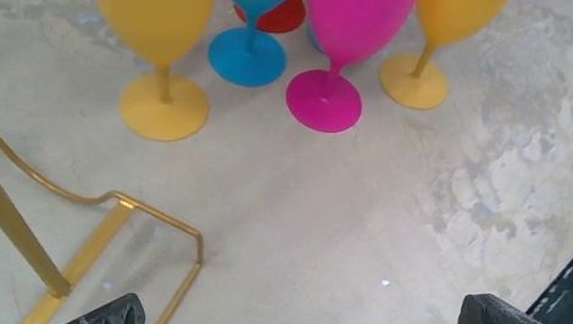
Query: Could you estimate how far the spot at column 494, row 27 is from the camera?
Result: 61.8 cm
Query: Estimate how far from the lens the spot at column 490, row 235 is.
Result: 45.6 cm
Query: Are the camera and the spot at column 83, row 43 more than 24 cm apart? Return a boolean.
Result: true
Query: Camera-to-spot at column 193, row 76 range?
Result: 50.3 cm
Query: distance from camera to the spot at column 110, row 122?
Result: 46.1 cm
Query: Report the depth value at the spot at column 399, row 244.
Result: 43.8 cm
